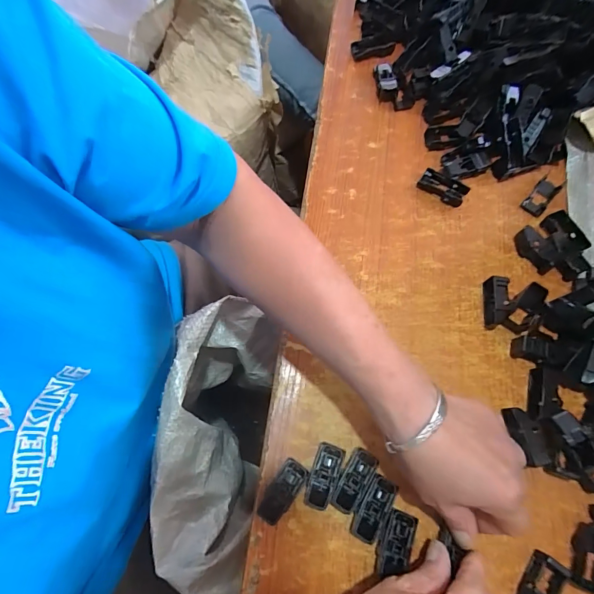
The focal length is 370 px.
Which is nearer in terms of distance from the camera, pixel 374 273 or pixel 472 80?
pixel 374 273

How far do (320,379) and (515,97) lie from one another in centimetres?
39.1

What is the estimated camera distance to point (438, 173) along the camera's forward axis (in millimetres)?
427

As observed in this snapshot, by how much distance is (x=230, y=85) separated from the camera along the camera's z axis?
0.515 meters

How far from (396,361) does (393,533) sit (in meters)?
0.148

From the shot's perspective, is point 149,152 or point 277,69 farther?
point 277,69

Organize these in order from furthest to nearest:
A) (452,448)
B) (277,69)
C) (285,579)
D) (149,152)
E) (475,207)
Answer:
(277,69)
(475,207)
(285,579)
(452,448)
(149,152)

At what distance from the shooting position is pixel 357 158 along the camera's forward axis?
1.437 ft

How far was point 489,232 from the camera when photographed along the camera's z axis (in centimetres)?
41.0

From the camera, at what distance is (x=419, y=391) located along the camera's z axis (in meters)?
0.258

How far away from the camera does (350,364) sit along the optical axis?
0.853ft

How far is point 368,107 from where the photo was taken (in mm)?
460

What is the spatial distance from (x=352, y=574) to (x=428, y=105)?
50.1cm

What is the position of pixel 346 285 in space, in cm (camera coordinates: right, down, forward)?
(3.7, -0.8, 27.3)

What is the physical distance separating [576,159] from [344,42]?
13.11 inches

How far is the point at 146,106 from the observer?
20.4cm

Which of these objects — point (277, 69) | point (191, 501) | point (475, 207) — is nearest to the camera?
point (191, 501)

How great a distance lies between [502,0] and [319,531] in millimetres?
614

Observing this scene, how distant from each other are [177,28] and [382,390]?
0.557 metres

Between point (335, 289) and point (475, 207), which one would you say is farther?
point (475, 207)

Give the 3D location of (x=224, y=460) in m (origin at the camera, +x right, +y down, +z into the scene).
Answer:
(-0.088, 0.199, 0.447)

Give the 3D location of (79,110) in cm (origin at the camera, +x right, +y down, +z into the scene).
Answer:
(-9.9, -8.5, 16.8)

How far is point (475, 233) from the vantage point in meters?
0.408
